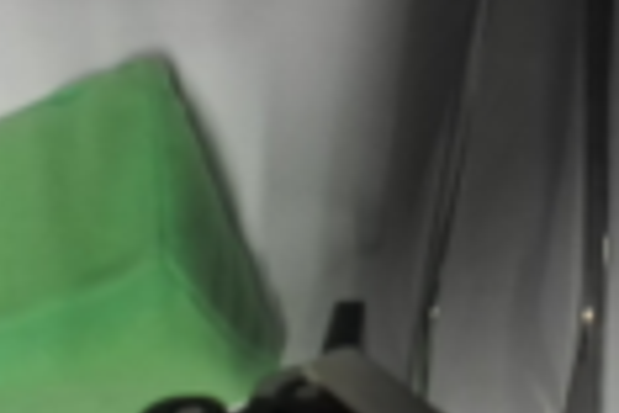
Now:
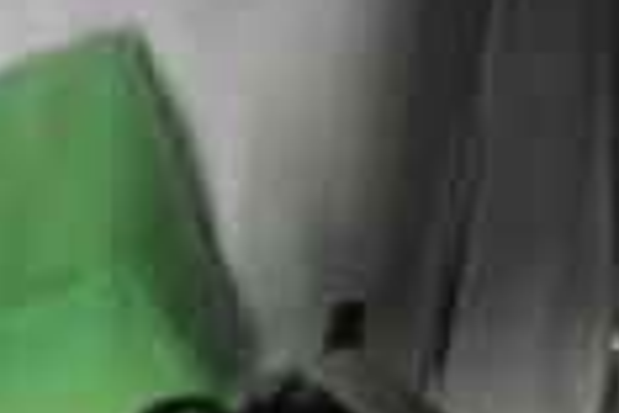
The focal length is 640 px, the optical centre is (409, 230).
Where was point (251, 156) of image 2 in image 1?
[268, 154]
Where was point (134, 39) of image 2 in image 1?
[165, 61]
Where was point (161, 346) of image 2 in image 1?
[200, 318]
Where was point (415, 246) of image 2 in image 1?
[414, 226]
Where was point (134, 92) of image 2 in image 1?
[167, 105]
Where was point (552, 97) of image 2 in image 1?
[527, 91]
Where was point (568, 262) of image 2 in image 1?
[550, 235]
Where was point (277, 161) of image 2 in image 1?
[291, 158]
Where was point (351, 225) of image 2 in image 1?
[357, 210]
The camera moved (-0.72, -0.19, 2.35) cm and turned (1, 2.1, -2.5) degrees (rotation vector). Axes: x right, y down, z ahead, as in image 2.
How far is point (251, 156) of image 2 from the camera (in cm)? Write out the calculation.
Match in image 1: (268, 154)
Lens distortion: small
Without the rotation = (268, 154) rotated by (-1, -2.1, 2.5) degrees = (247, 158)
Shift in x = 247 - 251 = -4 px, too small to triangulate
Estimated depth ≈ 16.1 cm
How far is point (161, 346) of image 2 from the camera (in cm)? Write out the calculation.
Match in image 1: (200, 318)
Lens distortion: small
Without the rotation = (200, 318) rotated by (-1, -2.1, 2.5) degrees = (169, 321)
Shift in y = 321 - 346 = -25 px
Pixels from centre = 321 - 230 = 91 px
Depth = (focal length · move down - pixels from centre · move ahead) / shift = (640 · (-0.19) - 91 · 2.35) / (-25) = (-121.6 - 213.85) / (-25) = -335.45 / (-25) = 13.4 cm
